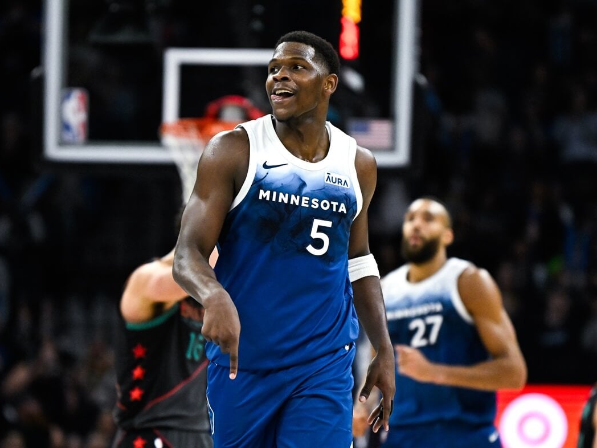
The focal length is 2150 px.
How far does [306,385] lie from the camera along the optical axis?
7.17m

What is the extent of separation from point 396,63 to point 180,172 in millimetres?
1689

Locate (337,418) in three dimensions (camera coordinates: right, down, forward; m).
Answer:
(0.13, 0.65, 7.20)

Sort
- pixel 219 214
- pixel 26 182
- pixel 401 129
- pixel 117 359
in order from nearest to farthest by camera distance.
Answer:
1. pixel 219 214
2. pixel 117 359
3. pixel 401 129
4. pixel 26 182

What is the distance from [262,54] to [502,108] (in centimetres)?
1138

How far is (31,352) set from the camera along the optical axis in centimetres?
2103

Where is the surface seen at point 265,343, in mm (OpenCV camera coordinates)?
(-110, 395, 7133)

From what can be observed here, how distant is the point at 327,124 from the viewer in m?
7.72

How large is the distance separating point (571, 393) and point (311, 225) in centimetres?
838

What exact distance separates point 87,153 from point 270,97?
7744 millimetres

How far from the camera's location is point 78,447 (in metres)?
19.0

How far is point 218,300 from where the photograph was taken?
6270 millimetres

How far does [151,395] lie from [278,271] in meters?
2.92

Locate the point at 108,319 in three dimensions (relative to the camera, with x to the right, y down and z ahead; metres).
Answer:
(-1.99, 1.00, 22.53)

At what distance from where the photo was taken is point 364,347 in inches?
648

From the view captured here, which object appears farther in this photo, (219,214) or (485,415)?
(485,415)

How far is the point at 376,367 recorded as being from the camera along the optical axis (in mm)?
7422

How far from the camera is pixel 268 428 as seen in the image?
7195 millimetres

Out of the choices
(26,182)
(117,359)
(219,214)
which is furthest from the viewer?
(26,182)

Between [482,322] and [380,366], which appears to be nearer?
[380,366]

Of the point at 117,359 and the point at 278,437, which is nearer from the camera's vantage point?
the point at 278,437

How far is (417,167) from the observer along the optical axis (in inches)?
574

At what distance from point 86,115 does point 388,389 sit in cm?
854
